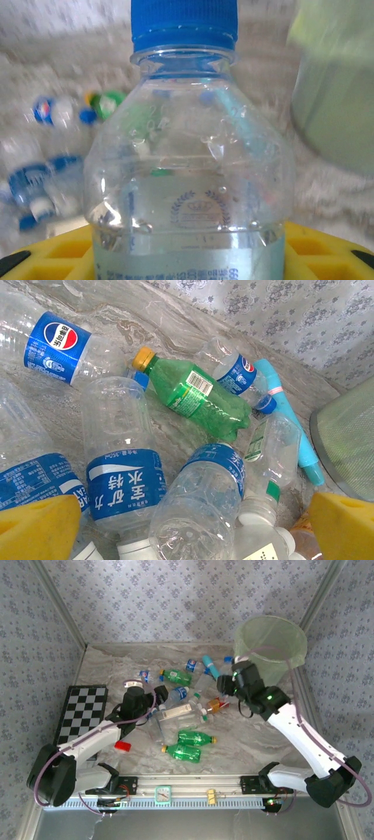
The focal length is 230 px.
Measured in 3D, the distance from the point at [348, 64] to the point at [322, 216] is 21.9 cm.
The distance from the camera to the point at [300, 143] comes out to 35.4 cm.
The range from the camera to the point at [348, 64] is 17.2 cm.
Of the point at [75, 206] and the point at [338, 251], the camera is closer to the point at [338, 251].
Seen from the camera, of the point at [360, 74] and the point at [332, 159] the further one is the point at [332, 159].
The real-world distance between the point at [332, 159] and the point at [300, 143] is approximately 5.0 cm.
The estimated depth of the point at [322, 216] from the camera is 30.7 cm.
